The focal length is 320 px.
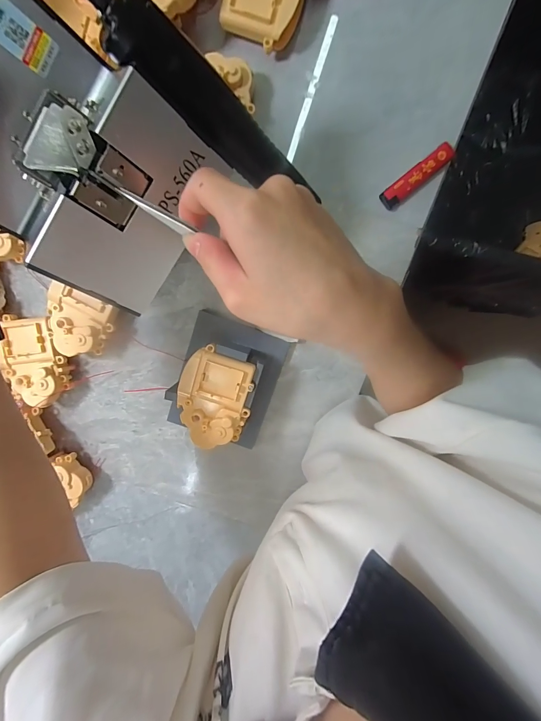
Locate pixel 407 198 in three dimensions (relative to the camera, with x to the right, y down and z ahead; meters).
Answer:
(0.142, -0.169, 0.336)

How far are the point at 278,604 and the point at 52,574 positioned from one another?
14.2 cm

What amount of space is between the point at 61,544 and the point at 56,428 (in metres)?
0.218

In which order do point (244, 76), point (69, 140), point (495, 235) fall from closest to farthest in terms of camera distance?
1. point (69, 140)
2. point (244, 76)
3. point (495, 235)

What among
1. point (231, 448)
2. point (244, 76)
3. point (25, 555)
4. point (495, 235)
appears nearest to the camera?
point (25, 555)

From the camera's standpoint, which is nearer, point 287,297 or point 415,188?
point 287,297

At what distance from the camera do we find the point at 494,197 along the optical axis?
624 mm

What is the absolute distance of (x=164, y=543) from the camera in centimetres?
42.3

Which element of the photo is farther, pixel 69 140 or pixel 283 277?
pixel 69 140

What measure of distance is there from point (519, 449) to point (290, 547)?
15.5 cm

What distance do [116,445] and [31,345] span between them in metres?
0.149

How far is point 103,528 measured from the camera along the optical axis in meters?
0.421

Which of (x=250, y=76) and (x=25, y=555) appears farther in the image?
(x=250, y=76)

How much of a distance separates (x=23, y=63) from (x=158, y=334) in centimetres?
23.8

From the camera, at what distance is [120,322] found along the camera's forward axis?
14.79 inches

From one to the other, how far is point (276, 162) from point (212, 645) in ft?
1.267

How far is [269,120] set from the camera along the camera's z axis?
1.091 ft

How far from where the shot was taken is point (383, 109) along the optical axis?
0.328m

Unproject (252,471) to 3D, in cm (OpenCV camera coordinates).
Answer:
(-2.2, 13.7, 39.6)

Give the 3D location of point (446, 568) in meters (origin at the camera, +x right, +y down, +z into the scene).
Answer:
(0.085, 0.100, 0.155)

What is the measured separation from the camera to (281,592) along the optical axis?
217 millimetres

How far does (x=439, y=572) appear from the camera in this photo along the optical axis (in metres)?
0.156

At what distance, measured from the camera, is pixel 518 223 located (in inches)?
24.37
